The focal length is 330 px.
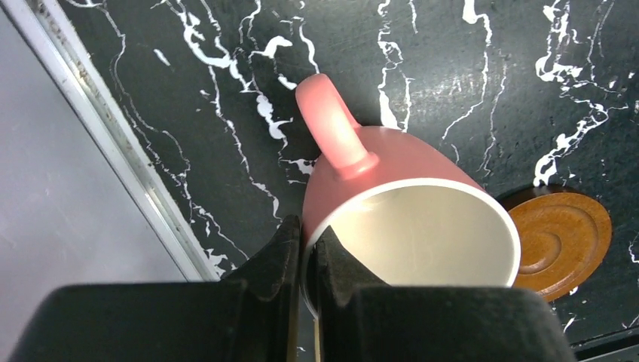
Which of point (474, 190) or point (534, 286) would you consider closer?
point (474, 190)

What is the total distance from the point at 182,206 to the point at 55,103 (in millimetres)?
101

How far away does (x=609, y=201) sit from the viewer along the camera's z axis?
0.245m

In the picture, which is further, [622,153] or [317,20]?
[622,153]

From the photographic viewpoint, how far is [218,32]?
17.4cm

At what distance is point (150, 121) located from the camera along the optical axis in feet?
0.628

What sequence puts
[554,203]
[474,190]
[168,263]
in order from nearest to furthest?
[474,190] < [554,203] < [168,263]

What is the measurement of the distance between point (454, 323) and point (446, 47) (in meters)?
0.193

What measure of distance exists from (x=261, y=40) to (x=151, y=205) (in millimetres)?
133

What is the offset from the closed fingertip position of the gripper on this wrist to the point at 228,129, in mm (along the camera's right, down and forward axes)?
(-49, -51, 48)

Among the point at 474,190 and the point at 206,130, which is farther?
the point at 206,130

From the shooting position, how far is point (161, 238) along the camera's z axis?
0.243m

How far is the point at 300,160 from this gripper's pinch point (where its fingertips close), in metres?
0.069

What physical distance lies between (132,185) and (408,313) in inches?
8.99

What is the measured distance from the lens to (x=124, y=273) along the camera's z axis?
220 millimetres

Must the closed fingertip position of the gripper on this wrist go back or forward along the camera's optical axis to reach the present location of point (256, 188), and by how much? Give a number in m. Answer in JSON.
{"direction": "forward", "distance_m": 0.067}

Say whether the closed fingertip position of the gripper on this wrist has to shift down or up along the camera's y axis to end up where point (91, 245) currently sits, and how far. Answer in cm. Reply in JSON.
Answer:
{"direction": "down", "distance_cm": 2.1}

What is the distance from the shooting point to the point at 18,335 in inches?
5.74

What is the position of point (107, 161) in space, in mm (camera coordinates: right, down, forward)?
(-142, -16, 223)

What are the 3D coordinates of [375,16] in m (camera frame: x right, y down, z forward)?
(0.034, -0.092, 0.178)

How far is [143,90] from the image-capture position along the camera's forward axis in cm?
18.4

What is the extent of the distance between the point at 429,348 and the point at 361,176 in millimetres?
88

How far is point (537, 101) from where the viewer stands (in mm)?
206

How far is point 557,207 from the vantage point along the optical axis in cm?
23.0

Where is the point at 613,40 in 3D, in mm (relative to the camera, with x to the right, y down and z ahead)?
(180, -86, 194)

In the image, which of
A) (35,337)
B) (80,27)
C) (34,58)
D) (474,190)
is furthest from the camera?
(34,58)

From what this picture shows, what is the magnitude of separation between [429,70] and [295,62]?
79mm
